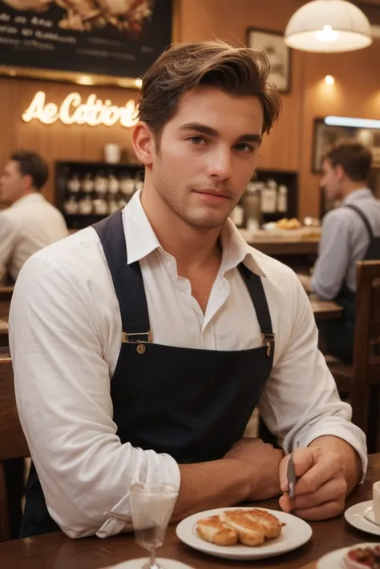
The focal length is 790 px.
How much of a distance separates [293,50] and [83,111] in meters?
2.95

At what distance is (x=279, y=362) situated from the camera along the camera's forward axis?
5.91 feet

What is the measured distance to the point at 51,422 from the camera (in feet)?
4.64

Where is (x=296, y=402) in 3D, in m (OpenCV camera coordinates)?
(0.24, 0.27, 1.80)

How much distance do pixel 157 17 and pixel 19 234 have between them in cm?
381

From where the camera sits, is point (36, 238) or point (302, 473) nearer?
point (302, 473)

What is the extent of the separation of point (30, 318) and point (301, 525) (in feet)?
2.03

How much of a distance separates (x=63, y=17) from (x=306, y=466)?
6.75 metres

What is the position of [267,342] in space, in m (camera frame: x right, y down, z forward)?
(0.17, 0.13, 1.71)

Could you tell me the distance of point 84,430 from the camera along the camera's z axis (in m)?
1.41

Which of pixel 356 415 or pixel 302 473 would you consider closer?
pixel 302 473

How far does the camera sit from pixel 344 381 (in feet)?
11.9

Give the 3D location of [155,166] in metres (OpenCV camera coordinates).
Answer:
(-0.07, -0.25, 1.69)

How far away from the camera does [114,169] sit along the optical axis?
7.77 m

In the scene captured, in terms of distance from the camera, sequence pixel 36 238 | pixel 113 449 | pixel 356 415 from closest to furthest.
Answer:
pixel 113 449 < pixel 356 415 < pixel 36 238

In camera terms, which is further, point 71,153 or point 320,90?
point 320,90

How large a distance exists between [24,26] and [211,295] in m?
6.20

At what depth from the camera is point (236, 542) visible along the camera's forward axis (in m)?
1.25

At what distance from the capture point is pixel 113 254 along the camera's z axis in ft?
5.28

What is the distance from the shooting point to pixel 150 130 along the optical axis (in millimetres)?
1717

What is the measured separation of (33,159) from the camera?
242 inches

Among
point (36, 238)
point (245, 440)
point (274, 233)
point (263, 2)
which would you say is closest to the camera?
point (245, 440)

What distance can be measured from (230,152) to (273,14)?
7.94 m
